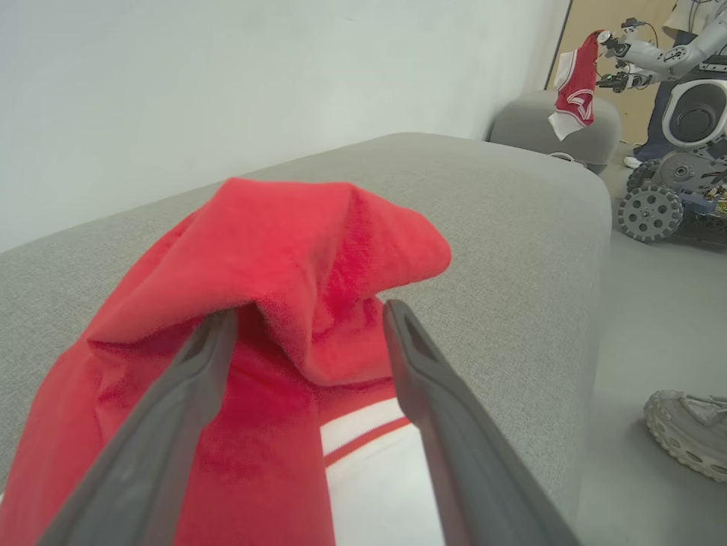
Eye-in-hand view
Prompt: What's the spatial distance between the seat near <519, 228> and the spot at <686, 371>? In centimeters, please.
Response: ~67.9 centimeters

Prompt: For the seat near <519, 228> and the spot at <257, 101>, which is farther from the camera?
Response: the spot at <257, 101>

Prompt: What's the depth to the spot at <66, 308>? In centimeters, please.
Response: ~21.9 centimeters

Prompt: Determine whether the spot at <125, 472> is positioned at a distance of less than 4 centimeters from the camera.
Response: nope

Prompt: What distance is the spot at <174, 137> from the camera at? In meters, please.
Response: ~0.522 meters

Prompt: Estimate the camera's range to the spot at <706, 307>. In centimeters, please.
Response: ~108.9 centimeters

